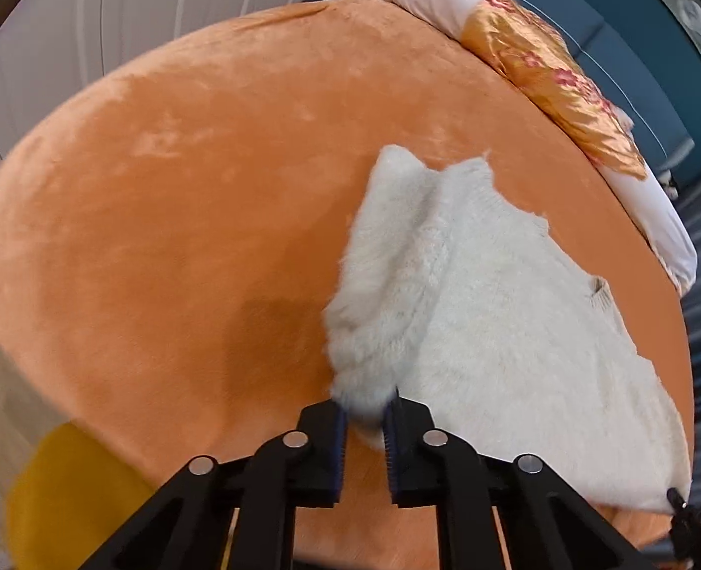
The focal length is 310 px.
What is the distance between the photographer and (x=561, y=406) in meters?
0.206

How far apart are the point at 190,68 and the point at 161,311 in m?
0.272

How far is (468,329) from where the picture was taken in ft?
0.653

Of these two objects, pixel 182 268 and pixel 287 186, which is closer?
pixel 182 268

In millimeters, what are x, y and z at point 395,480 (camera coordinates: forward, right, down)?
(63, 10, 47)

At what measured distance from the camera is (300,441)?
0.242ft

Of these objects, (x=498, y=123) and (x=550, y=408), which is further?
(x=498, y=123)

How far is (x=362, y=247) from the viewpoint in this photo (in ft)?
0.644

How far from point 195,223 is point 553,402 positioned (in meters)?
0.305

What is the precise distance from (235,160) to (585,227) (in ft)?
1.788

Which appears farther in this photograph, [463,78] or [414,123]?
[463,78]

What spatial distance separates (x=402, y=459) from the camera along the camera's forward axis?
0.070 metres

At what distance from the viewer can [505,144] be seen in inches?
16.24

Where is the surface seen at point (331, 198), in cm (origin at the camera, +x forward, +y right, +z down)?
(22.8, -1.5, -6.6)

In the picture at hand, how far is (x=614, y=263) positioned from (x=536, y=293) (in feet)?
1.290

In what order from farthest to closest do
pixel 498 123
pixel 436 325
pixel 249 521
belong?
pixel 498 123 > pixel 436 325 > pixel 249 521

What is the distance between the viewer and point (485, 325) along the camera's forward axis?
205 mm

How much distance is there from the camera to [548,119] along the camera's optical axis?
67.2 cm

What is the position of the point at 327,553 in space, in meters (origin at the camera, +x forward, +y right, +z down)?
(0.126, -0.016, 0.153)

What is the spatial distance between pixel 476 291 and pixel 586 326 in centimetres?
16.8

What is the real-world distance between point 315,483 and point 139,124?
0.929 feet

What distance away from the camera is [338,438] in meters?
0.079

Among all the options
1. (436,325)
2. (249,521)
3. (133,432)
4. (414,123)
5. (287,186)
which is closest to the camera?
(249,521)
